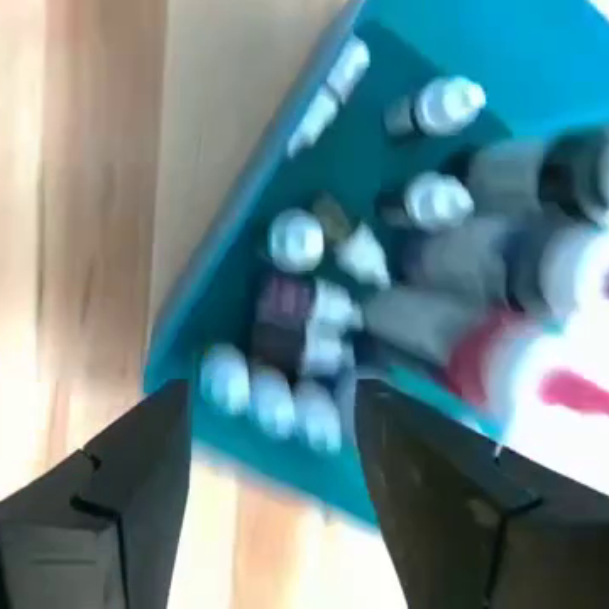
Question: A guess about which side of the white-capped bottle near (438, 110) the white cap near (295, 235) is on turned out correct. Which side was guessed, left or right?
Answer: left

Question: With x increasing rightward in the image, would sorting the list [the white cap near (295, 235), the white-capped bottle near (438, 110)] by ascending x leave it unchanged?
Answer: yes

